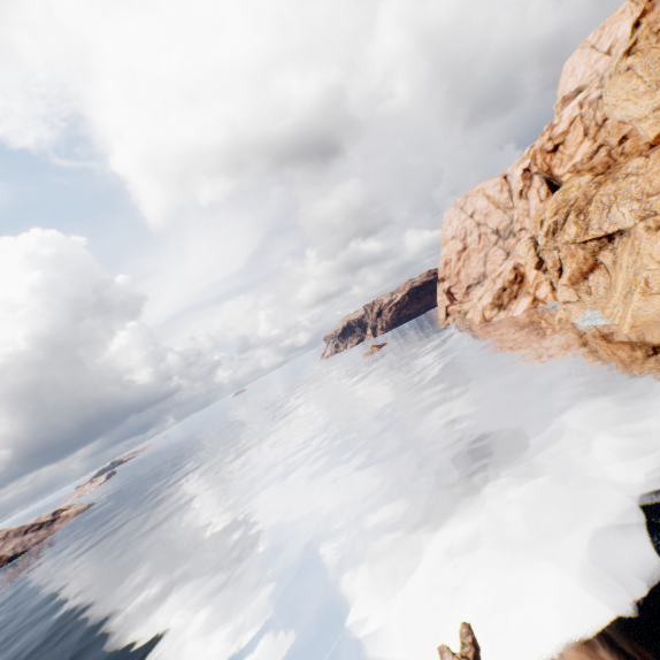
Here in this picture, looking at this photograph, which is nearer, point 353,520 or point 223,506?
point 353,520

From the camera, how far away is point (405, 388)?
183 ft

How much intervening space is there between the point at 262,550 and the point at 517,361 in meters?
32.2

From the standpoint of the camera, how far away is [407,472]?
98.7 ft

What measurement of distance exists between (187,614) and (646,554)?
2862cm

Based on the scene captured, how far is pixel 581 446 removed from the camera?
21895 millimetres

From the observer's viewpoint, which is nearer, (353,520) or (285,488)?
(353,520)

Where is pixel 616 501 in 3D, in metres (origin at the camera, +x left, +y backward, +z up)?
(-13.23, -16.95, -7.93)

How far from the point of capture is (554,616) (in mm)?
13629

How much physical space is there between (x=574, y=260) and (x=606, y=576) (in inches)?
1576

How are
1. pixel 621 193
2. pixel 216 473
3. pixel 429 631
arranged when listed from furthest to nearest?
pixel 216 473
pixel 621 193
pixel 429 631

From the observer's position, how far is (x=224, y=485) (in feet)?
185

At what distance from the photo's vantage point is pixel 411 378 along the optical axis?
195 ft

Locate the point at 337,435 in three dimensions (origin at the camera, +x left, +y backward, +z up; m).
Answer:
(-1.02, -50.51, -14.45)

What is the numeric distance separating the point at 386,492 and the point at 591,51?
92825mm

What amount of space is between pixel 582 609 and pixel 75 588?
189ft

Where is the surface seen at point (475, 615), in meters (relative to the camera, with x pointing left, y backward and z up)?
(-6.04, -15.30, -11.87)

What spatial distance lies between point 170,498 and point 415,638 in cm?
6387

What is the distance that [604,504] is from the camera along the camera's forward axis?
56.4 feet

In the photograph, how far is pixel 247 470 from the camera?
57540 millimetres

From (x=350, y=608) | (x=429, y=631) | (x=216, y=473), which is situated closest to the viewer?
(x=429, y=631)

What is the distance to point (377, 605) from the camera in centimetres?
1847
